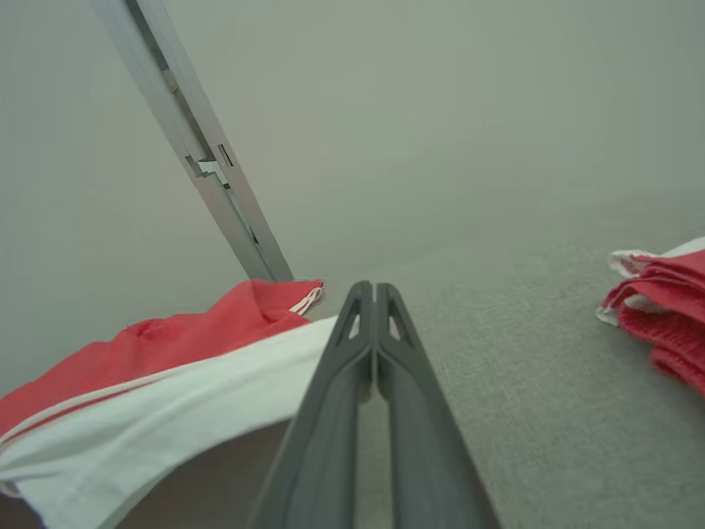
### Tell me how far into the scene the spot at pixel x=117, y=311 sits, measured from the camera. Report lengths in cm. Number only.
68.9

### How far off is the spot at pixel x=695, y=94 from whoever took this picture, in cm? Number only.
56.1

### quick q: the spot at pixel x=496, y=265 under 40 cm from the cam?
yes

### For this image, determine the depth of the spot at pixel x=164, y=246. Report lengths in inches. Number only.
25.2

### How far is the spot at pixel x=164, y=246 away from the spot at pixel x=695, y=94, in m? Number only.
0.935

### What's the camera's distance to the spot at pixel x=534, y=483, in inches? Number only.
6.2

